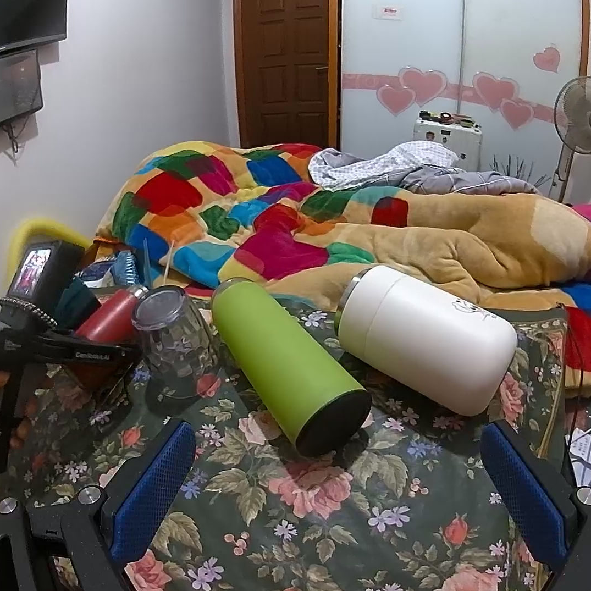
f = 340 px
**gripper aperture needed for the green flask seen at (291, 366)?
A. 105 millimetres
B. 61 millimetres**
B

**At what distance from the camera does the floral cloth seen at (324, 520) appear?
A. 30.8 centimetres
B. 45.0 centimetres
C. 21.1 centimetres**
C

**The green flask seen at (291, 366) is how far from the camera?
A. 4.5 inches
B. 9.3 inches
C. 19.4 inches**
B

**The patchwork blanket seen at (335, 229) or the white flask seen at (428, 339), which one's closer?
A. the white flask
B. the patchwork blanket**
A

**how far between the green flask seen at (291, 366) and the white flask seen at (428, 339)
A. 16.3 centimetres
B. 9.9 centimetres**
B

